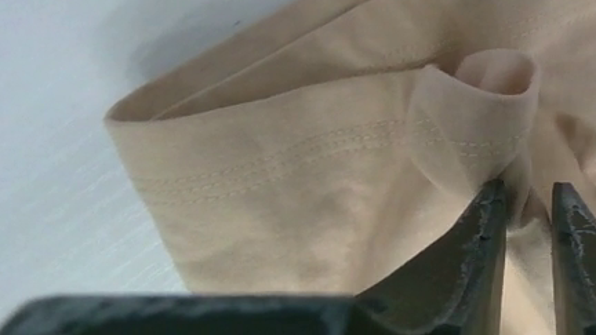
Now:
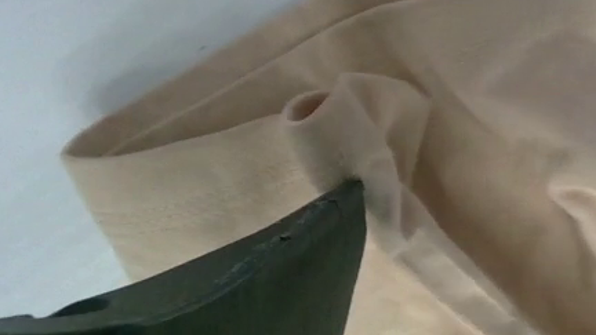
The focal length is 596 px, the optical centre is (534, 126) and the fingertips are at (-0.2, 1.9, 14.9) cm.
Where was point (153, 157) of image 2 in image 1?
[199, 123]
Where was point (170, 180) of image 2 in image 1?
[214, 147]
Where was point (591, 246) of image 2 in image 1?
out of view
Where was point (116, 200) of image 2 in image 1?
[158, 166]
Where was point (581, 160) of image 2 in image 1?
out of view
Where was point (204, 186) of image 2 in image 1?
[247, 155]
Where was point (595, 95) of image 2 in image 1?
out of view
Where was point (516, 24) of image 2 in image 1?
[556, 2]
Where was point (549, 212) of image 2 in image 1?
[587, 193]
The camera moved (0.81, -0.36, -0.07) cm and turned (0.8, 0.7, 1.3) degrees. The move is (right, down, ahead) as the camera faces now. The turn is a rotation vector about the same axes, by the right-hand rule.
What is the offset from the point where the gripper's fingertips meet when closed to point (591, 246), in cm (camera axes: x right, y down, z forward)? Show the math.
Match in image 1: out of view, so can't triangulate
Estimated depth ≈ 18.7 cm
Right of the camera = (x - centre x) · depth / focal length = (591 - 534) · 18.7 / 596 = 1.8 cm
Down from the camera = (y - centre y) · depth / focal length = (246 - 126) · 18.7 / 596 = 3.8 cm
Offset = (right, down, depth) - fingertips = (1.8, 3.8, 18.7) - (-0.2, 1.9, 14.9) = (2.0, 1.9, 3.8) cm
If I closed now, would that point be between the fingertips? no
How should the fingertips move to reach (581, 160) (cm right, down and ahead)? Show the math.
Match in image 1: out of view, so can't triangulate
Estimated depth ≈ 17.2 cm
Right of the camera = (x - centre x) · depth / focal length = (581 - 534) · 17.2 / 596 = 1.4 cm
Down from the camera = (y - centre y) · depth / focal length = (160 - 126) · 17.2 / 596 = 1.0 cm
Offset = (right, down, depth) - fingertips = (1.4, 1.0, 17.2) - (-0.2, 1.9, 14.9) = (1.6, -0.9, 2.3) cm
If I closed now, would that point be between the fingertips? no
